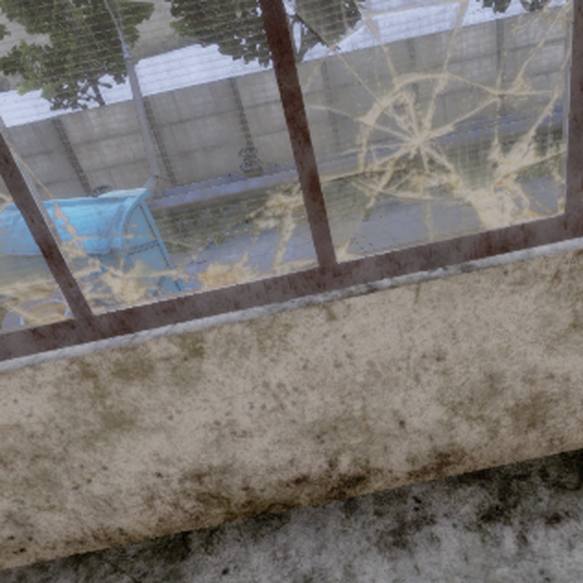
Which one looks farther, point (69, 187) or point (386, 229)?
point (69, 187)

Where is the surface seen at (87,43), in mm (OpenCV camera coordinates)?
(-7496, -9035, 25418)

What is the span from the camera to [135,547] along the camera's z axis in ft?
6.96

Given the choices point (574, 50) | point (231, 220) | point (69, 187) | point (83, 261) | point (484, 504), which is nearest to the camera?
point (574, 50)

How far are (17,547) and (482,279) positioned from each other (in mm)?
1880

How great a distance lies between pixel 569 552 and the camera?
164 cm

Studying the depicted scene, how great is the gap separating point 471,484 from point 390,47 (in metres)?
20.3

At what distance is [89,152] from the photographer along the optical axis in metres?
21.7

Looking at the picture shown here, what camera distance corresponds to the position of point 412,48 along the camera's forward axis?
2034cm

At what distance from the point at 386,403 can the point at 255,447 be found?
0.47 m

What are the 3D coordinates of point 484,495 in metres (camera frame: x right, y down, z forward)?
(0.68, 0.72, 1.93)

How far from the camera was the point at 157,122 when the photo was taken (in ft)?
69.8

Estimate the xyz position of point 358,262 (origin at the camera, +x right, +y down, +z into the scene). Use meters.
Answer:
(0.20, -0.07, 1.72)

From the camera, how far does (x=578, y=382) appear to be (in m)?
1.88

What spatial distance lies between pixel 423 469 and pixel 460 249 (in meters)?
0.83

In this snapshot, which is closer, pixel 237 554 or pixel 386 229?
pixel 237 554

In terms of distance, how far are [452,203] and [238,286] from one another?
16636 millimetres

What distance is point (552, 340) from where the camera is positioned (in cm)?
181

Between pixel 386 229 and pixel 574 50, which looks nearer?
pixel 574 50

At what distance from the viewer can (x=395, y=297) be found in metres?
1.74

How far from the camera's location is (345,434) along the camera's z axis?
1.95 meters

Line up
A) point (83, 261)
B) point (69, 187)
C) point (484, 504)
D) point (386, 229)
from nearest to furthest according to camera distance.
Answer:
1. point (484, 504)
2. point (83, 261)
3. point (386, 229)
4. point (69, 187)

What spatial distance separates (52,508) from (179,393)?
680 millimetres
